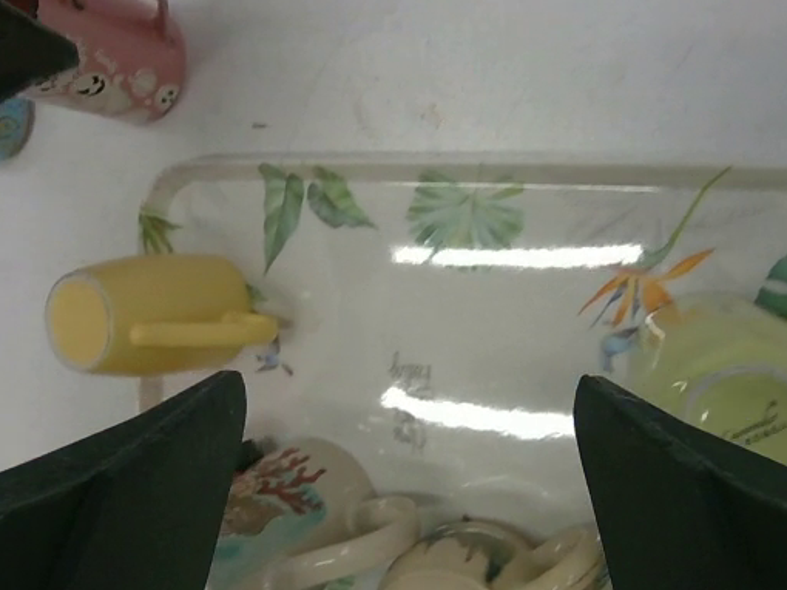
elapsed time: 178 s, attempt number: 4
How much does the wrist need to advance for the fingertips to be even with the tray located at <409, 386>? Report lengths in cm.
About 12.4 centimetres.

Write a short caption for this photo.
A robot gripper hovers over a leaf-patterned tray with several mugs on and around it.

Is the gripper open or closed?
Open.

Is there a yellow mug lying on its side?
Yes, there is.

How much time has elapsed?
178 s

